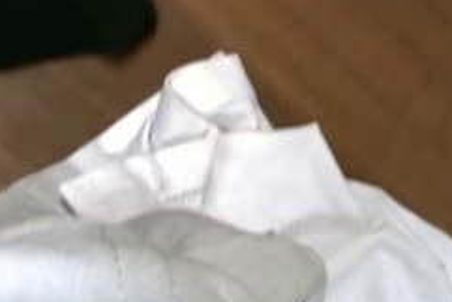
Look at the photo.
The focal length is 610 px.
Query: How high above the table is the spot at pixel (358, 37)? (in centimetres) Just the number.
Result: 0
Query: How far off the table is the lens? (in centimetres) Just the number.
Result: 29
